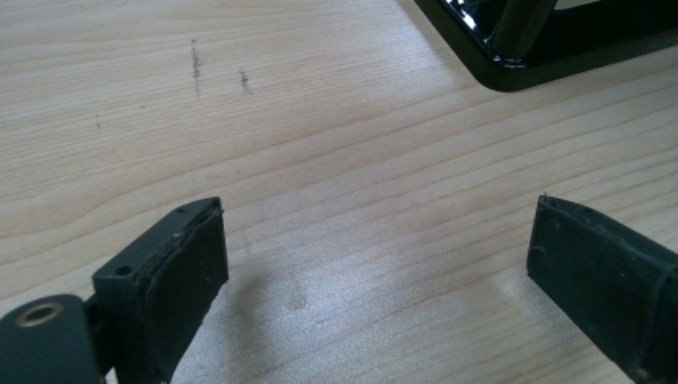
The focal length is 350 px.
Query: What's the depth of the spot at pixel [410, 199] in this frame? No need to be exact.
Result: Its depth is about 12 centimetres.
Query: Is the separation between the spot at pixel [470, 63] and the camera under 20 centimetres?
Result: yes
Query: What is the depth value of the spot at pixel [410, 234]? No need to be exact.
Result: The spot at pixel [410, 234] sits about 12 centimetres away.
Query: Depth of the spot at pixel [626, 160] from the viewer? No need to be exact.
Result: It's about 13 centimetres away.
